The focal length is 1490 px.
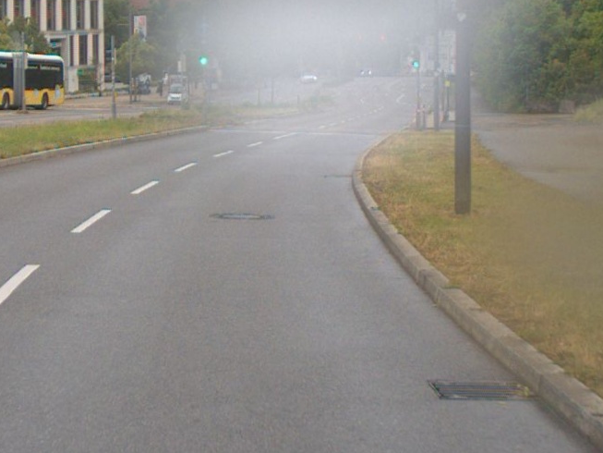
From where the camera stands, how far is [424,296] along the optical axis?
11.7 meters

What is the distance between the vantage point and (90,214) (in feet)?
61.3

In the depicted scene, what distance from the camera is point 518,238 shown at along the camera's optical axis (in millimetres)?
14539

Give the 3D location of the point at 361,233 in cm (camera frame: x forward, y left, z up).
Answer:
(1689, -66, -7)

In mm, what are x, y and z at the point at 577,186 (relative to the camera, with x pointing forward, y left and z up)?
(22210, -4007, 581)

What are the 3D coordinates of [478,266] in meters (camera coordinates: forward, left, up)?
(12.86, -1.49, -0.31)

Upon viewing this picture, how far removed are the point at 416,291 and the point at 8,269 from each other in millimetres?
3419

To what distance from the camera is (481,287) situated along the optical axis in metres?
11.2

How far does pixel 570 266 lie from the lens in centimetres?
1218

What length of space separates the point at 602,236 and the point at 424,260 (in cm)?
228

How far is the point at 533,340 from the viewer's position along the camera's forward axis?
9012 millimetres

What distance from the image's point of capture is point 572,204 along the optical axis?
18241 millimetres

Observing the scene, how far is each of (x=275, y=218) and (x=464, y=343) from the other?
29.9 feet

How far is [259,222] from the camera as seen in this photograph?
18.3 metres

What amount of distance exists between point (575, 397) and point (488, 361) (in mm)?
1434

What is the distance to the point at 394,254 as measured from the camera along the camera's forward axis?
1489 centimetres
